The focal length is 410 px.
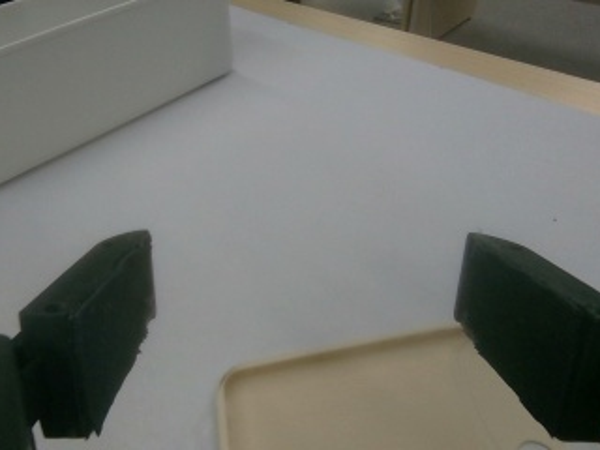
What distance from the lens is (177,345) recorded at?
0.700 ft

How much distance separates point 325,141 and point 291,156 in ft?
0.106

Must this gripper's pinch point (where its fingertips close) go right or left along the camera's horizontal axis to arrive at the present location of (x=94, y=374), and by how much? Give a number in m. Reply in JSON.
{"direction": "left", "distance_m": 0.035}

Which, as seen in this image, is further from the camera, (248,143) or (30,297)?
(248,143)

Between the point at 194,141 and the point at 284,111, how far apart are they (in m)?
0.084

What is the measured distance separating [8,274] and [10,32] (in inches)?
9.75

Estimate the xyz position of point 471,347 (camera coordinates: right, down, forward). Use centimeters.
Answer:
(8.5, 6.1, 20.8)

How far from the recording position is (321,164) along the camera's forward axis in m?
0.310

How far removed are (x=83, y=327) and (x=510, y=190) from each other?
28.4 cm

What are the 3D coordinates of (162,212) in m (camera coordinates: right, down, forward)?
(-0.098, -0.009, 0.281)

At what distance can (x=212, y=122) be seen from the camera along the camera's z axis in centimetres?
35.3

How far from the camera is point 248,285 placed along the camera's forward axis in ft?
0.781

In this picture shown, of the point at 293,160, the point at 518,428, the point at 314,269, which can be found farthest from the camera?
the point at 293,160

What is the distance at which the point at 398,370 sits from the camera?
0.660 feet

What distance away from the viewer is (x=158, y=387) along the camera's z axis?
19.8 cm

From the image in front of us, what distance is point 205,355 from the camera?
0.209 metres

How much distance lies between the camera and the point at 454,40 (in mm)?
1907

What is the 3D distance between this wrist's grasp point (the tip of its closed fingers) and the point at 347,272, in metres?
0.134

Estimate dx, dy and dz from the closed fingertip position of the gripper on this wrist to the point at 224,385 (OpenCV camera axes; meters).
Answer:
(-0.037, 0.068, 0.079)

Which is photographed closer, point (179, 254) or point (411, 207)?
point (179, 254)

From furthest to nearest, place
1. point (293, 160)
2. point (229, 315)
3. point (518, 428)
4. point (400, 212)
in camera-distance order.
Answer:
1. point (293, 160)
2. point (400, 212)
3. point (229, 315)
4. point (518, 428)

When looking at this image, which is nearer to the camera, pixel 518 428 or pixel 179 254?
pixel 518 428

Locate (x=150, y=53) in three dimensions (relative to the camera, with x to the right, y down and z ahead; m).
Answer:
(-0.126, -0.145, 0.333)

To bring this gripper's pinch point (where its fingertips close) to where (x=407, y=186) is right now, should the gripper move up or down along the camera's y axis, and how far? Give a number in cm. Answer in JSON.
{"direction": "up", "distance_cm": 3.5}

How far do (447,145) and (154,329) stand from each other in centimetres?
24.6

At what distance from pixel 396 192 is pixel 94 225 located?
0.694 feet

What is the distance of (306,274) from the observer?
24.2 centimetres
